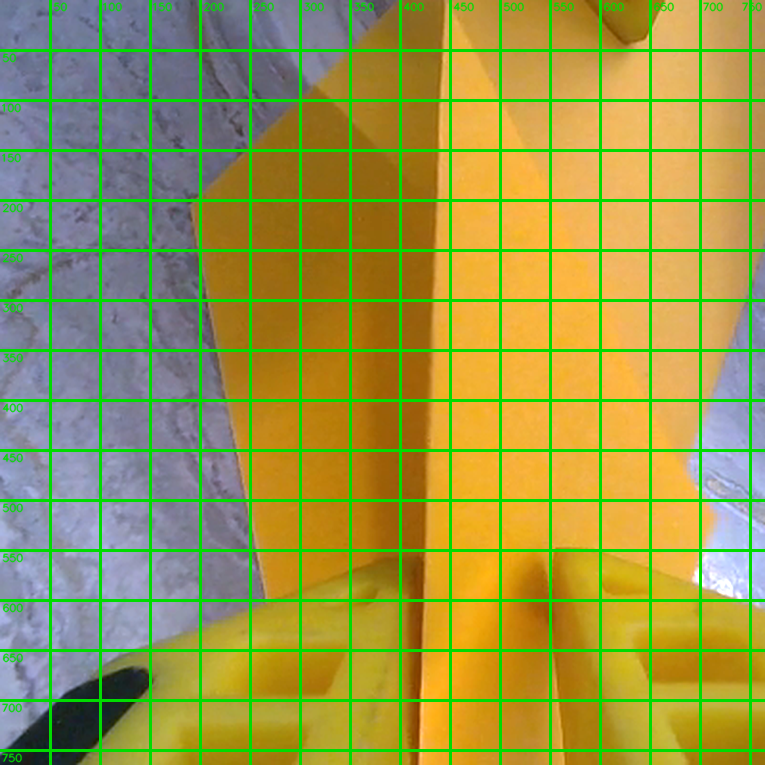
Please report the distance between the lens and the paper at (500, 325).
8.6 cm
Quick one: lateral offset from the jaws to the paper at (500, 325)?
right by 0.1 cm
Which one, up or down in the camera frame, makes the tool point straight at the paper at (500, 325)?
up
